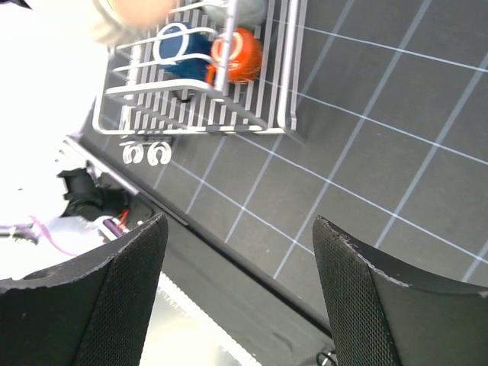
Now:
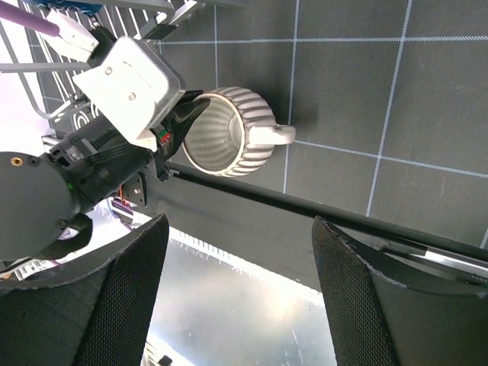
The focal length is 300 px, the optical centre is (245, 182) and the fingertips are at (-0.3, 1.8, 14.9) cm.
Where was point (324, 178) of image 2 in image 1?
[310, 280]
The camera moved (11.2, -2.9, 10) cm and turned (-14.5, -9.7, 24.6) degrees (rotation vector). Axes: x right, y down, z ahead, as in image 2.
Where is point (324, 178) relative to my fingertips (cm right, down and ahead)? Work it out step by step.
Same point in image 1: (310, 280)
Lens distortion: small
Corrected for the turn = (310, 280) rotated by (14.5, 9.7, -24.6) degrees = (381, 159)
Parallax in x = 381 − 324 = 57 px
Pixels from centre = 381 − 245 = 136 px
Depth = (focal length × move right − pixels from centre × move ahead) / parallax = (300 × 11.2 − 136 × 10) / 57 = (3360 − 1360) / 57 = 2000 / 57 = 35.1 cm
Right of the camera = (x − centre x) × depth / focal length = (324 − 245) × 35.1 / 300 = 9.2 cm
Down from the camera = (y − centre y) × depth / focal length = (178 − 182) × 35.1 / 300 = -0.5 cm
From the fingertips = (right, down, depth) − fingertips = (9.2, -0.5, 35.1) − (-0.3, 1.8, 14.9) = (9.5, -2.3, 20.2) cm
Between the fingers? no
